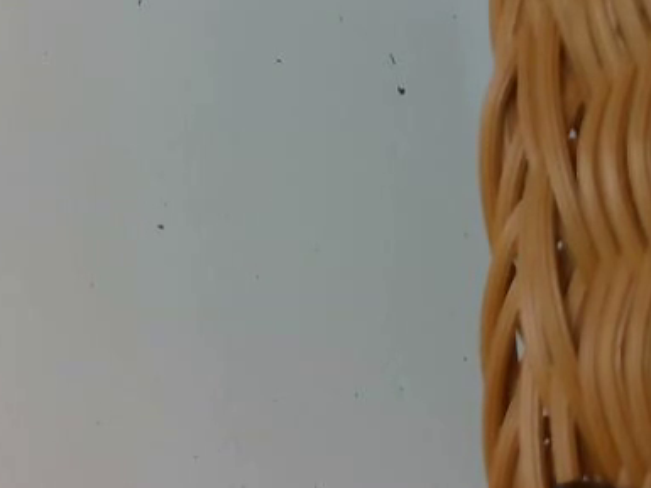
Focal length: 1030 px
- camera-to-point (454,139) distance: 340 mm
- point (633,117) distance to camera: 102 mm
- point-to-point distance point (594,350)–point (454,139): 239 mm
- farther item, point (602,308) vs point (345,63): point (345,63)
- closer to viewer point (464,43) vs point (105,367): point (105,367)
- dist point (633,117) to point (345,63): 229 mm
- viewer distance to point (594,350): 107 mm
